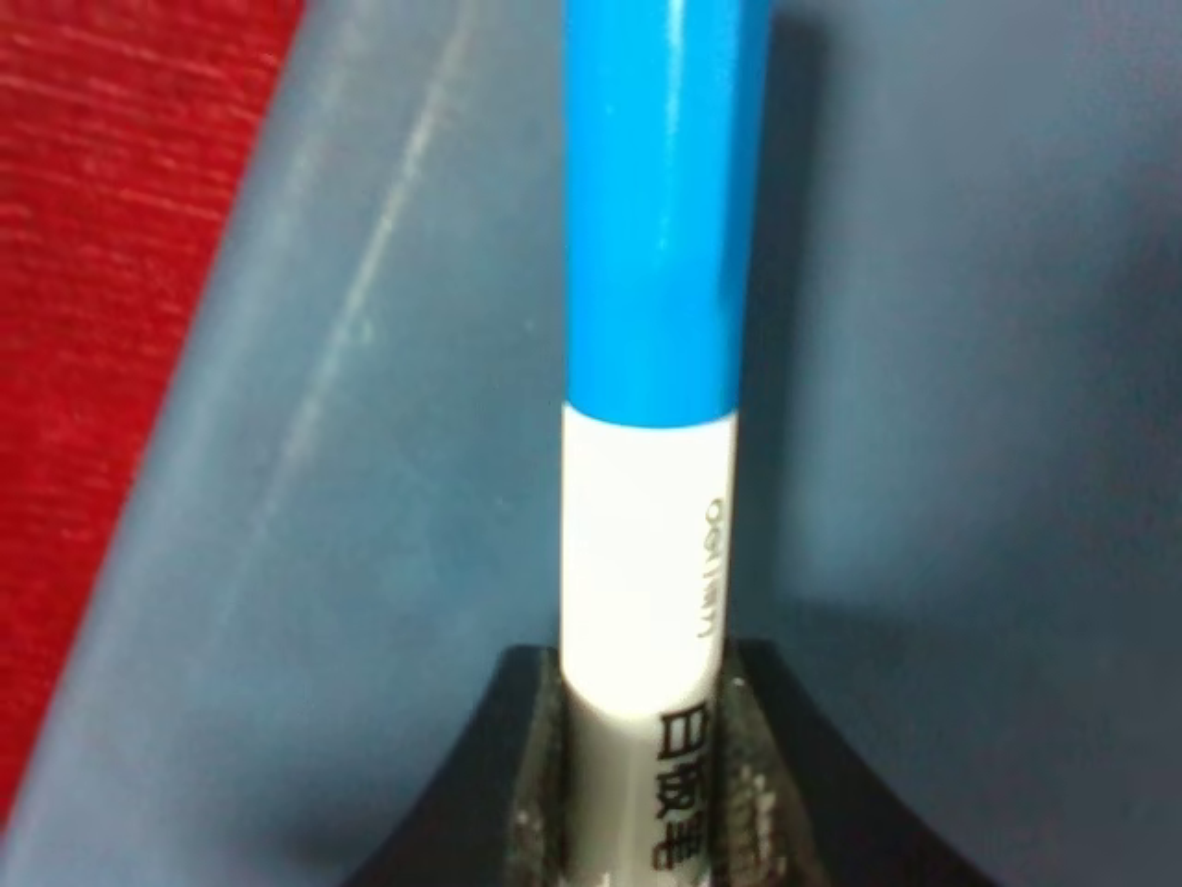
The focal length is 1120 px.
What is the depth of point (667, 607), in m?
0.098
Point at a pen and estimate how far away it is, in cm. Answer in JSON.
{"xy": [662, 72], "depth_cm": 8.3}
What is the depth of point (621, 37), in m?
0.083
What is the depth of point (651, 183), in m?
0.086
